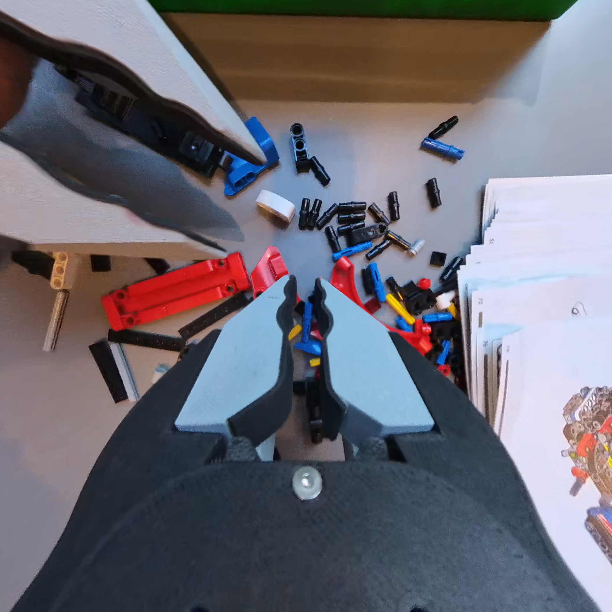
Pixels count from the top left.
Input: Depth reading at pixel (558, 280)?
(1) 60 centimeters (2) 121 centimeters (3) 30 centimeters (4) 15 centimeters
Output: (4)
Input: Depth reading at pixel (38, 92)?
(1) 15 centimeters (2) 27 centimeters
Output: (1)
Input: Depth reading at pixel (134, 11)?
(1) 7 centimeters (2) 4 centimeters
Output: (1)
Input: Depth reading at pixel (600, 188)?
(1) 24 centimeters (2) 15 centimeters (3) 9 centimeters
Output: (2)
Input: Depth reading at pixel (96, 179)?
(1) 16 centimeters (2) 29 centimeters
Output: (1)
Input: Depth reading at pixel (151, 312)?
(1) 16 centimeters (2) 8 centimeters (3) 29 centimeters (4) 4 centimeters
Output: (1)
